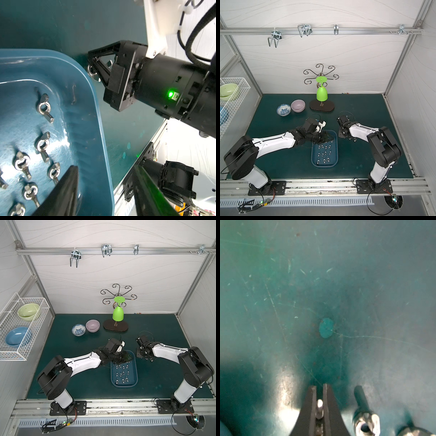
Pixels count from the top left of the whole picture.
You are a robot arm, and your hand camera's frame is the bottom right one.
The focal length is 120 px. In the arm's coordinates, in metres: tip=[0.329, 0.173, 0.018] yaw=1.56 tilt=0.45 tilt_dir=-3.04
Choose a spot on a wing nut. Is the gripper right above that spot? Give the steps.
Wing nut: pixel (319, 404)
Where the gripper would land: (311, 391)
Error right in the picture ≈ 0.006 m
Error up in the picture ≈ 0.003 m
Picture right, in the arm's axes = (cos(yaw), sin(yaw)) = (cos(1.56), sin(1.56)) = (0.011, 1.000)
Picture up, in the arm's axes = (-sin(yaw), cos(yaw)) = (-1.000, 0.011)
Move = error right × picture right + error up × picture up = 0.006 × (0.011, 1.000) + 0.003 × (-1.000, 0.011) = (-0.003, 0.006) m
New position = tip + move = (0.329, 0.173) + (-0.003, 0.006) = (0.326, 0.179) m
Length of the move = √((-0.003)² + 0.006²) = 0.007 m
Lined up (within 0.02 m)? 0.007 < 0.02, so yes
